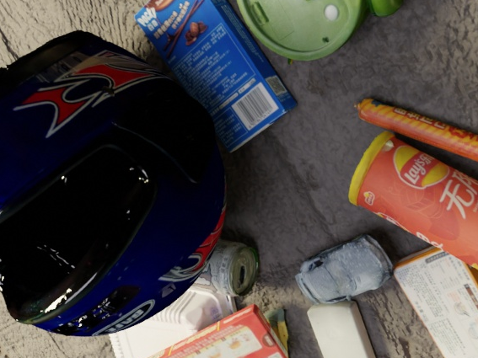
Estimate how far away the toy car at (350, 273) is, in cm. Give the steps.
Edges: (300, 291), (387, 254)
Real span: about 9.3 cm
Apparent span = sqrt((387 - 300)^2 + (291 - 254)^2) = 95 px
Focal length: about 770 px
Depth = focal length * real span / apparent span = 770 * 9.3 / 95 = 75.4 cm
